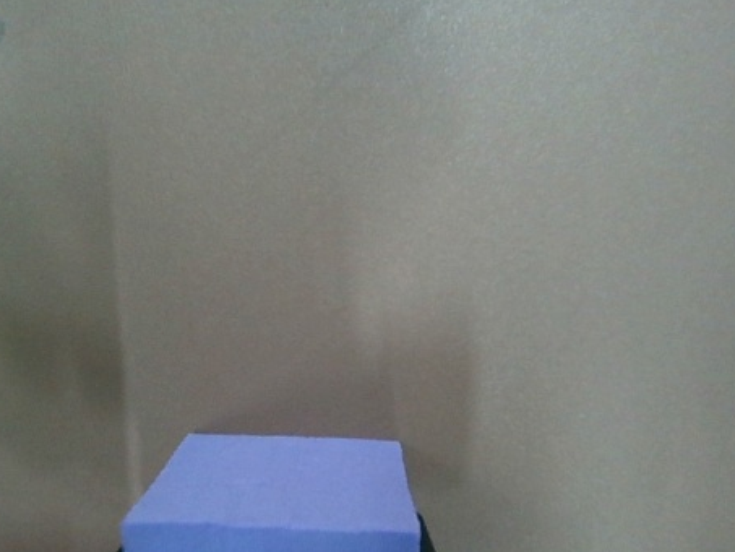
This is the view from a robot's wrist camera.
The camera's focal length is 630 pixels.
(1) please estimate depth for pixel column 411, row 77
Solution: 168 mm.
(2) Camera distance of pixel column 231, row 57?
Solution: 167 mm.
(3) Now find how far pixel column 8, row 90 is from pixel column 455, row 153.
Solution: 120 mm.
(4) How far from the camera would you say pixel column 52, row 122 is?
Solution: 167 mm.
